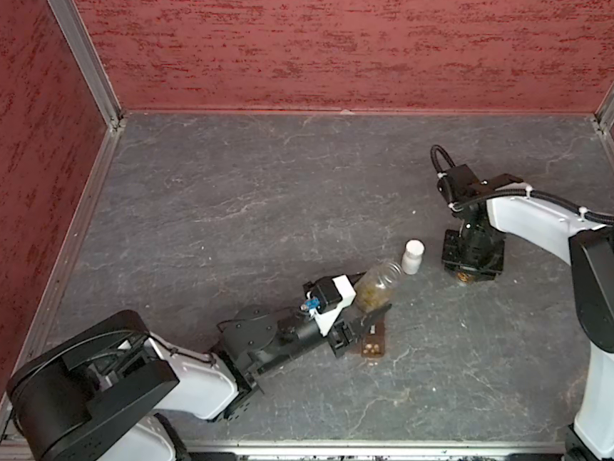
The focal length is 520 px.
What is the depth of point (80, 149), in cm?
114.7
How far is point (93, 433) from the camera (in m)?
0.439
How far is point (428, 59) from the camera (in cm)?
113.7
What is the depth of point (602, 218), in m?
0.564
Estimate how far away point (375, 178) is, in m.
1.126
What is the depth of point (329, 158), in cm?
116.2
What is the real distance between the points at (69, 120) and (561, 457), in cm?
109.7
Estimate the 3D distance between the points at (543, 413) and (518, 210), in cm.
38.4
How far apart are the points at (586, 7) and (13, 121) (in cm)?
110.1
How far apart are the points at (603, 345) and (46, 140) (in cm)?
99.2
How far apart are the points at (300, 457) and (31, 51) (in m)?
0.850
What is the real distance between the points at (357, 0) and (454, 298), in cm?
60.3
